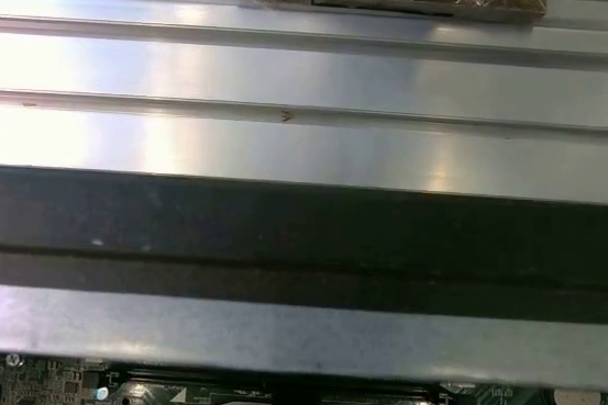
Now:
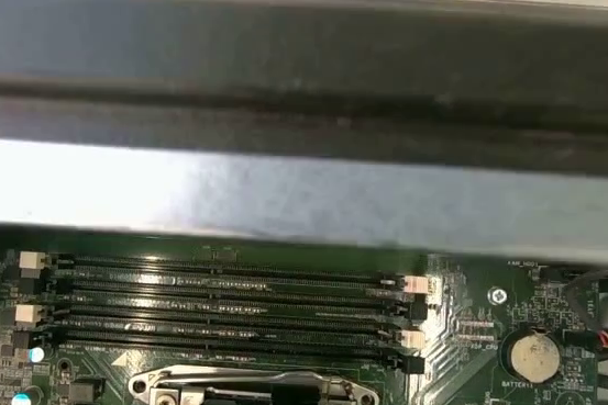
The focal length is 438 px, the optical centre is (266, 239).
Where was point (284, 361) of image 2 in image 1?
[338, 398]
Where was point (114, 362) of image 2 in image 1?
[174, 399]
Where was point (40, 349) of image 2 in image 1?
[105, 389]
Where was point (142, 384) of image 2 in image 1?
out of view
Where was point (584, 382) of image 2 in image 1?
out of view
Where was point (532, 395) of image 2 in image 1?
out of view
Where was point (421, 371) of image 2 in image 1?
out of view
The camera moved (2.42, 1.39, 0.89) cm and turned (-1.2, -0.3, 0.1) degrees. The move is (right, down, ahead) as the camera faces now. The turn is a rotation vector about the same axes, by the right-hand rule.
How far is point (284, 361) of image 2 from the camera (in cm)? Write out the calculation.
Same point in image 1: (338, 398)
Lens distortion: small
Corrected for the turn = (338, 398) rotated by (1.2, 0.3, -0.1) degrees = (340, 388)
Shift in x = 340 - 284 = 56 px
Pixels from centre = 340 - 266 = 74 px
Depth = (focal length * move right - pixels from centre * move ahead) / shift = (438 * 2.42 - 74 * 0.89) / 56 = (1059.96 - 65.86) / 56 = 994.1 / 56 = 17.8 cm
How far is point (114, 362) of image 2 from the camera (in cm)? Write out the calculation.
Same point in image 1: (174, 399)
Lens distortion: small
Corrected for the turn = (174, 399) rotated by (1.2, 0.3, -0.1) degrees = (177, 389)
Shift in x = 177 - 114 = 63 px
Pixels from centre = 177 - 266 = -89 px
Depth = (focal length * move right - pixels from centre * move ahead) / shift = (438 * 2.42 - (-89) * 0.89) / 63 = (1059.96 - (-79.21)) / 63 = 1139.17 / 63 = 18.1 cm
